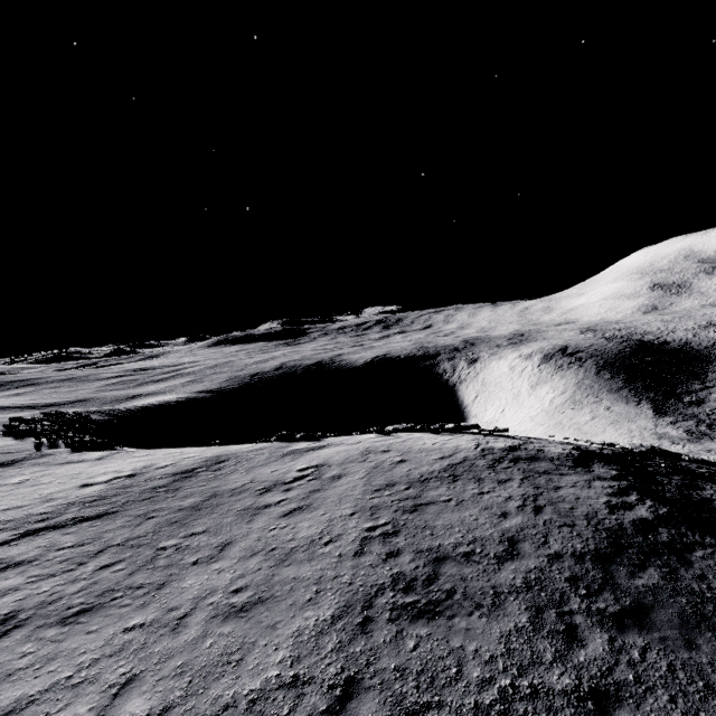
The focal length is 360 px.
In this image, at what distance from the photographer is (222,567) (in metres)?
9.70

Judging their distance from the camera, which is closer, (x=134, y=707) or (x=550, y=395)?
(x=134, y=707)

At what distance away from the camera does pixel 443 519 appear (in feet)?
36.6

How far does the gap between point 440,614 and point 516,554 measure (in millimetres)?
3006

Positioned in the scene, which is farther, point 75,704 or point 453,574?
point 453,574

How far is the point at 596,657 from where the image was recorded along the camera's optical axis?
661cm

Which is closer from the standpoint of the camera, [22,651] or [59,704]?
[59,704]

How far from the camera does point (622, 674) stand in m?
6.30

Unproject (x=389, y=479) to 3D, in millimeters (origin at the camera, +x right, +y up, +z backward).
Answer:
(1264, -4810, -14188)

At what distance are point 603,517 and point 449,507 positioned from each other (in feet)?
15.2

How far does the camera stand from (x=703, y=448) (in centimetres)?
3706

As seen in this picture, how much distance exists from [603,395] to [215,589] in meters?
66.6

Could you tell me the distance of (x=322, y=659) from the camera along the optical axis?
6.77 meters

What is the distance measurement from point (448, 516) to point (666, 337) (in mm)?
94933

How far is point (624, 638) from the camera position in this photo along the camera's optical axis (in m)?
6.98

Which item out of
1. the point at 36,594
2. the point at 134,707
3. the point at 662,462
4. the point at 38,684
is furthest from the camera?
the point at 662,462

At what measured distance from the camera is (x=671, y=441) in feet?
133

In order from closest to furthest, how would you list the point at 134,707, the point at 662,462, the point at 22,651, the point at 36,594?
1. the point at 134,707
2. the point at 22,651
3. the point at 36,594
4. the point at 662,462

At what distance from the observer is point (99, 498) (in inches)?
602

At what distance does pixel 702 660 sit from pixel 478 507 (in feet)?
18.8

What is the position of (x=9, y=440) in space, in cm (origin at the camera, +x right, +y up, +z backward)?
(-2937, -693, -3017)

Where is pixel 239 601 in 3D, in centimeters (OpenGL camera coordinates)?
(-277, -572, -841)

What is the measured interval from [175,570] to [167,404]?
76.6m
